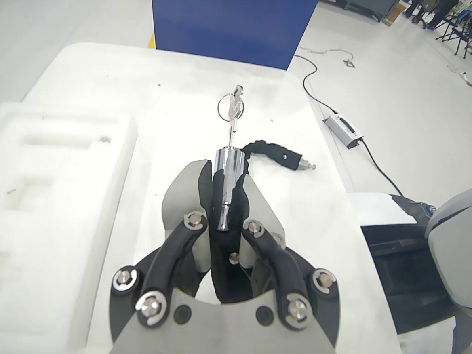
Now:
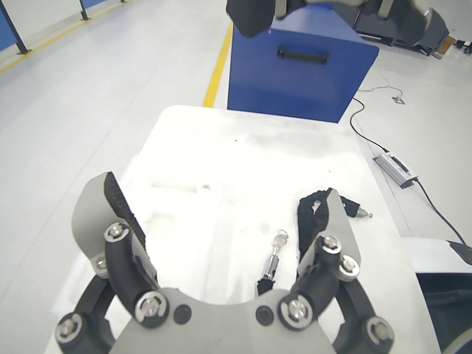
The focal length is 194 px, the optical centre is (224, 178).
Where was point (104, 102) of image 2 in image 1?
[20, 60]
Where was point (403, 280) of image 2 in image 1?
[349, 234]
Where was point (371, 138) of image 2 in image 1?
[322, 100]
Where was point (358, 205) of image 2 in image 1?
[300, 156]
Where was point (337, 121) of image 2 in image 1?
[284, 68]
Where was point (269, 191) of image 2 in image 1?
[197, 145]
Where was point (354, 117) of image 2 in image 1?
[307, 79]
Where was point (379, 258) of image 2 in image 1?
[322, 212]
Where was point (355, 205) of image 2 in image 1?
[297, 156]
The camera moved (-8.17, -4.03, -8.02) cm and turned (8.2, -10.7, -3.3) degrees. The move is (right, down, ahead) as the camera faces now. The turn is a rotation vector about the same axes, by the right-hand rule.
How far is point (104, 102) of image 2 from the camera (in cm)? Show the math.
In image 1: (20, 60)
Lens distortion: too large to triangulate
Estimated depth ~ 161.2 cm
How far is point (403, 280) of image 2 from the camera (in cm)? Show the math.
In image 1: (349, 234)
Lens distortion: too large to triangulate
Estimated depth ~ 32.8 cm
